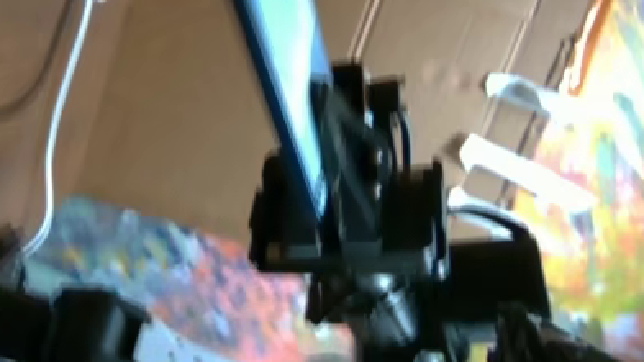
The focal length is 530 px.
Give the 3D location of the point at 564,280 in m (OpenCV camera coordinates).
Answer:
(0.528, 0.217, 1.273)

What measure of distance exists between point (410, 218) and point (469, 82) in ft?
2.986

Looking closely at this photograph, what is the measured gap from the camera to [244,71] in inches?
39.75

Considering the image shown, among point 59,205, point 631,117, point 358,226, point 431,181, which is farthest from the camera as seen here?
point 631,117

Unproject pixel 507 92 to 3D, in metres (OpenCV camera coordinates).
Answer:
(0.370, -0.182, 1.131)

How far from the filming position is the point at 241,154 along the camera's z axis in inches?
41.14

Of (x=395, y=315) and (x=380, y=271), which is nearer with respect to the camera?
(x=380, y=271)

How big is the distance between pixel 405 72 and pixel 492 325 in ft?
2.669

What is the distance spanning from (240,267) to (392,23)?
0.577 m

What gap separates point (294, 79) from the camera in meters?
0.194

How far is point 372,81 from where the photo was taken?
326 mm

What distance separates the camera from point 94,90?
857mm

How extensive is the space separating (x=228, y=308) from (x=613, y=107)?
90.7 cm

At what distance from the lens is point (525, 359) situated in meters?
0.093

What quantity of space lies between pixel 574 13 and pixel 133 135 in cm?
90.8

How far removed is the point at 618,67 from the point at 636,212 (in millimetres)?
327

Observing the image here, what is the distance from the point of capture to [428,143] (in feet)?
3.690

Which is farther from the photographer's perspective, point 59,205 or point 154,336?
point 59,205

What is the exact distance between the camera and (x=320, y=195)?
242 millimetres

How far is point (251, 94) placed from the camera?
1022 millimetres

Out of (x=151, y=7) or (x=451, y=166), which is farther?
(x=451, y=166)

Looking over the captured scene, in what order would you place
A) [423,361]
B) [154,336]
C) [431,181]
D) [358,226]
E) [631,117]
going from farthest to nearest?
1. [631,117]
2. [154,336]
3. [423,361]
4. [431,181]
5. [358,226]

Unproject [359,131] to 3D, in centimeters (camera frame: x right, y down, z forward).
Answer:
(1.7, -2.4, 25.7)
